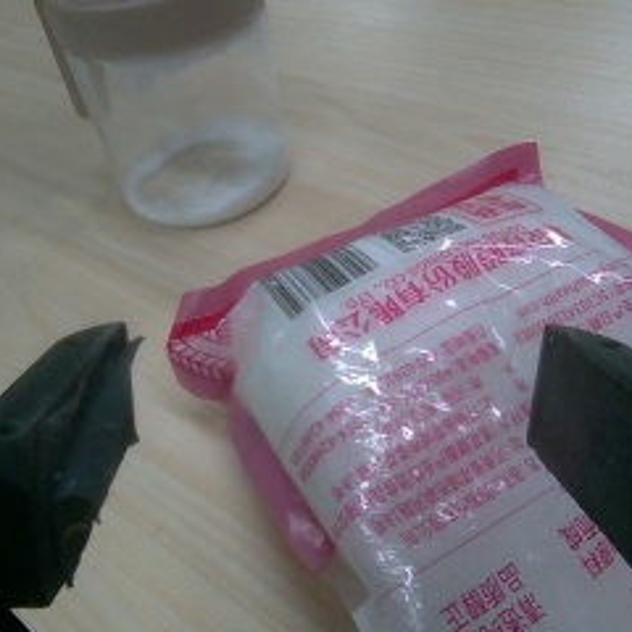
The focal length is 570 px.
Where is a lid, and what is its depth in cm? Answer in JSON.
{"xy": [106, 30], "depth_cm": 18.4}
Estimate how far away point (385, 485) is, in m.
0.120
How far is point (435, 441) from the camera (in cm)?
12.4
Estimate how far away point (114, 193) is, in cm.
27.0
